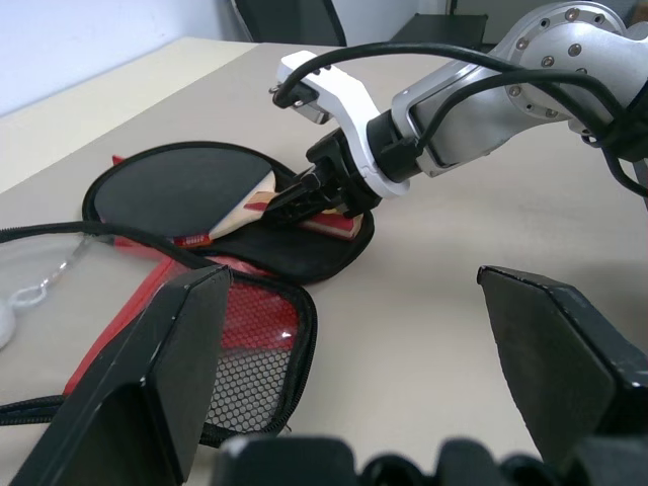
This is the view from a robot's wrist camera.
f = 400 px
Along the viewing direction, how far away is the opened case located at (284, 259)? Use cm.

28.6 cm.

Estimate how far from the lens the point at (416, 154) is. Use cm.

24.0 cm.

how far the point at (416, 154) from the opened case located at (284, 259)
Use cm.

11.6 cm.

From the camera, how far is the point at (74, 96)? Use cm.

61.8 cm.

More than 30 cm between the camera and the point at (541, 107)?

No.

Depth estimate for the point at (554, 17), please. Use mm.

198 mm.

